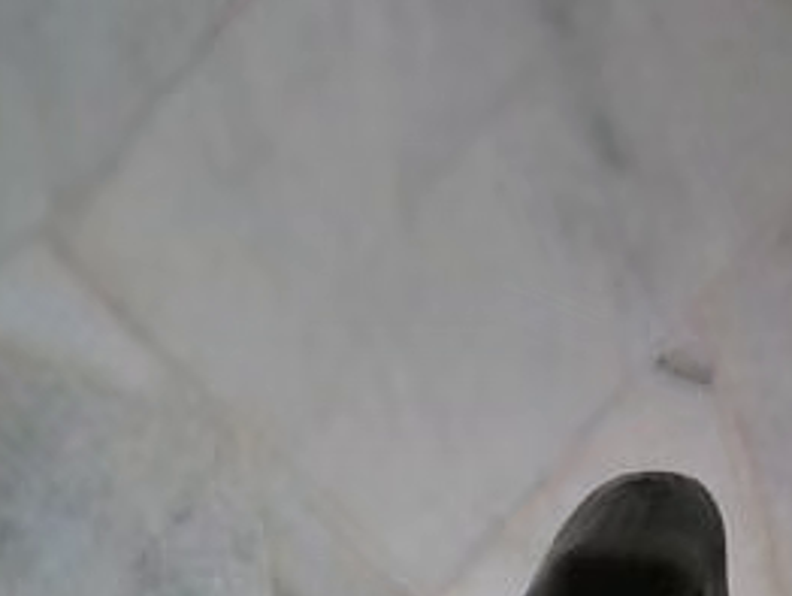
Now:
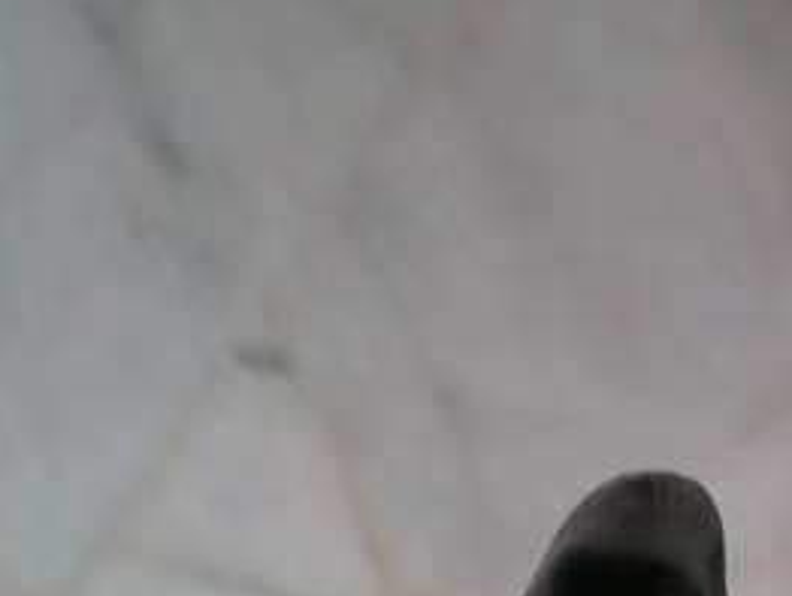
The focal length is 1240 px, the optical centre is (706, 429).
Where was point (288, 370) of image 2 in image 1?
[709, 383]
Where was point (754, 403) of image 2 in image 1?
out of view
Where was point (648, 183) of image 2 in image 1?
out of view
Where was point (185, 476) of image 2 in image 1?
[586, 476]
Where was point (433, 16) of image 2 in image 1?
out of view
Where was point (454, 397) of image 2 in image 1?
out of view
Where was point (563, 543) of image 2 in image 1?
on the gripper
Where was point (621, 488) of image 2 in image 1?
on the gripper
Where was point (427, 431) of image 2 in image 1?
out of view
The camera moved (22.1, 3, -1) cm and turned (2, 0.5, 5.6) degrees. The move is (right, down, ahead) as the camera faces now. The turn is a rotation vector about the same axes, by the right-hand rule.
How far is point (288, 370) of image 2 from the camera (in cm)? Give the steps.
Match in image 1: (709, 383)
Lens distortion: small
Corrected for the turn = (709, 383) rotated by (-2, -0.5, -5.6) degrees = (696, 427)
Shift in x = 696 - 288 = 408 px
Pixels from centre = 696 - 706 = -10 px
Depth = (focal length * move right - pixels from centre * move ahead) / shift = (1240 * 22.1 - (-10) * (-1)) / 408 = (27404 - 10) / 408 = 27394 / 408 = 67.1 cm
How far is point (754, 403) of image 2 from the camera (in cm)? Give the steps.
Match in image 1: out of view, so can't triangulate
Depth by eye: about 63.0 cm
